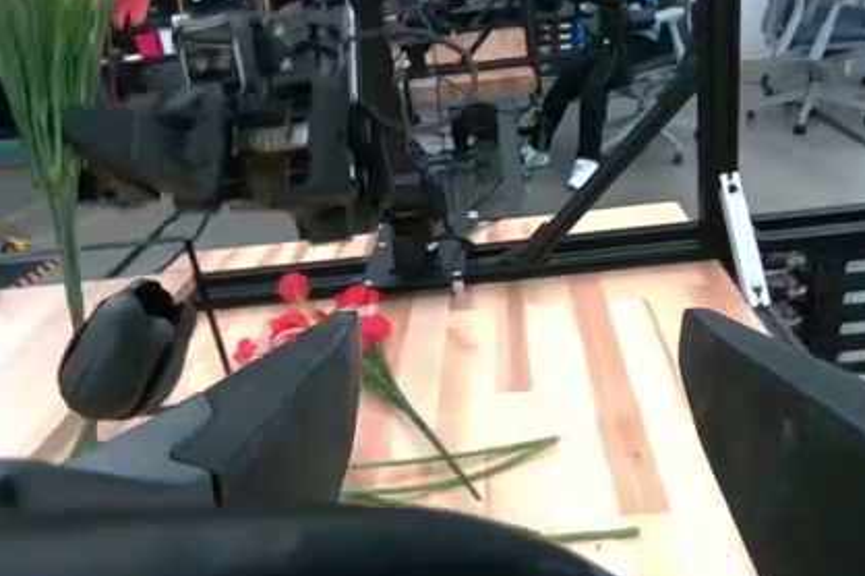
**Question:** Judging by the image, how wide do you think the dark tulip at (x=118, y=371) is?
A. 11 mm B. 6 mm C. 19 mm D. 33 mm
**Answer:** D

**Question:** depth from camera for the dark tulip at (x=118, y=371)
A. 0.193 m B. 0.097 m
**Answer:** A

